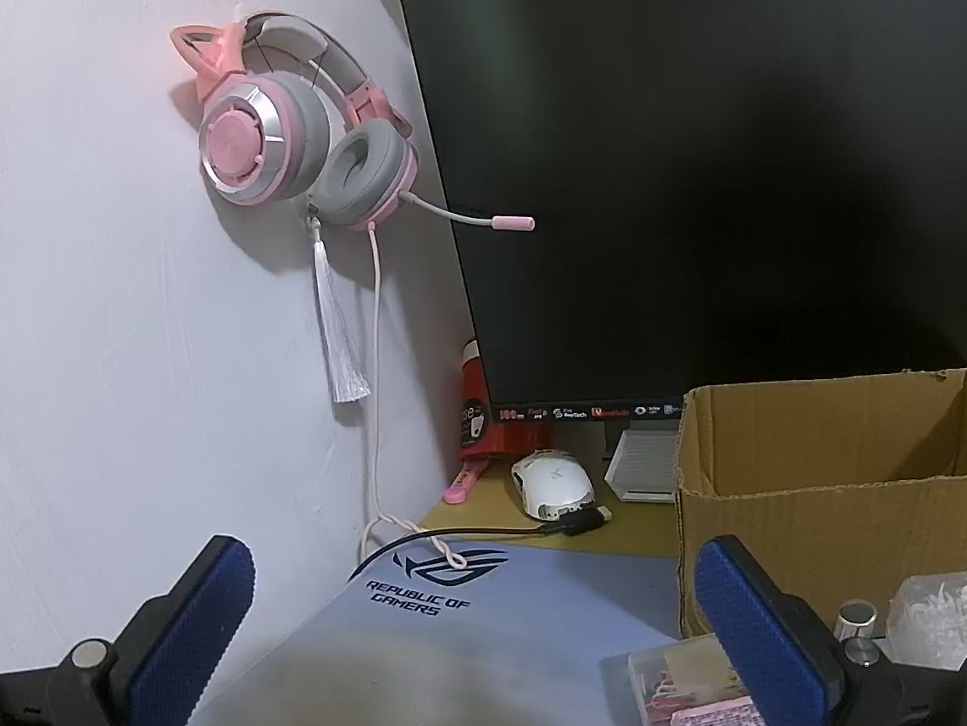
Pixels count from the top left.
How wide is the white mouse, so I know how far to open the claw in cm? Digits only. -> 6.1
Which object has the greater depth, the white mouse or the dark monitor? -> white mouse
